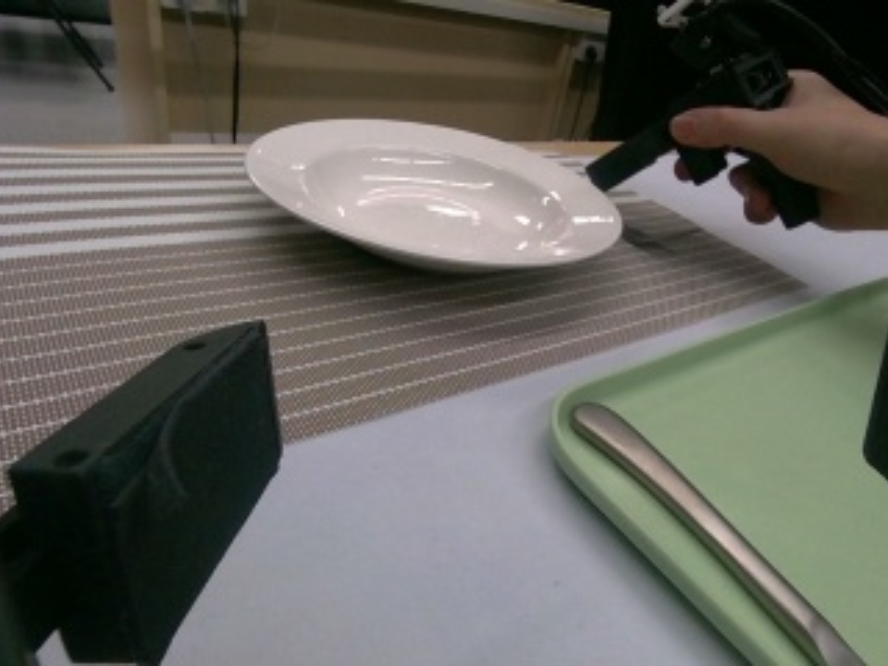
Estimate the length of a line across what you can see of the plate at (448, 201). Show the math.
True span ≈ 20.3 cm
Edge pixels: (249, 160), (619, 234)
Span in pixels = √((619 - 249)² + (234 - 160)²) = 377 px
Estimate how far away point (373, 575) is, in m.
0.169
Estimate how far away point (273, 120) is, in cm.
149.4
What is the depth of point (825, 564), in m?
0.204
